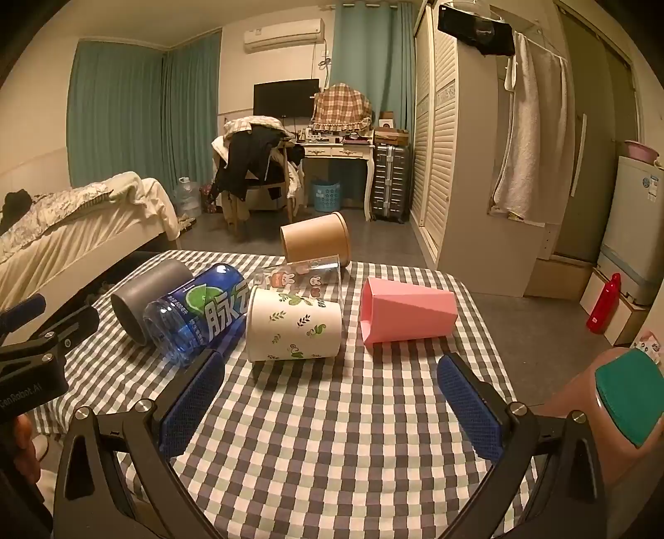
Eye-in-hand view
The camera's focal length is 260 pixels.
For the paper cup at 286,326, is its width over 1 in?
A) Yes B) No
A
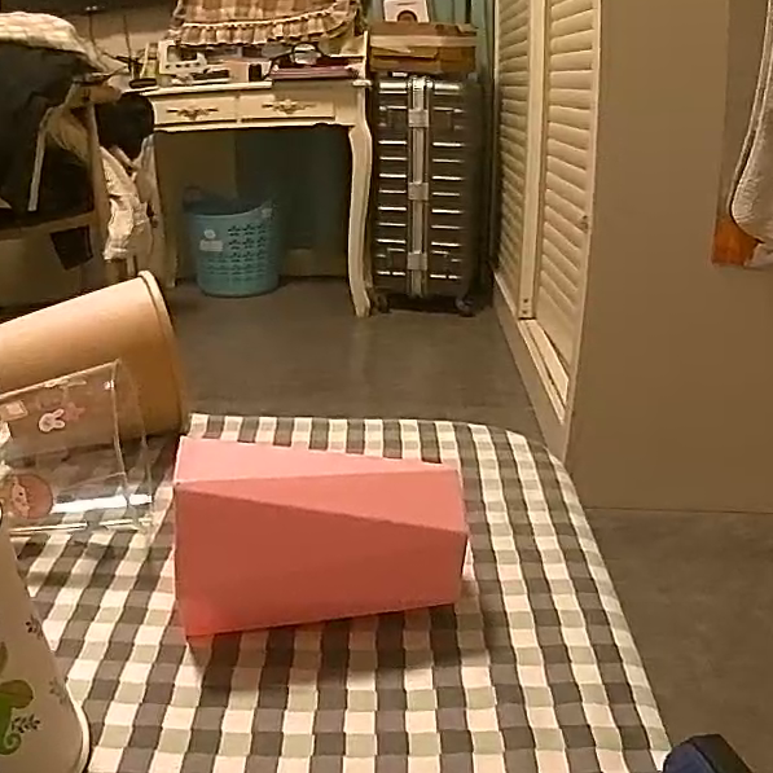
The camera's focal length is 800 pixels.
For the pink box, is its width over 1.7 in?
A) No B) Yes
B
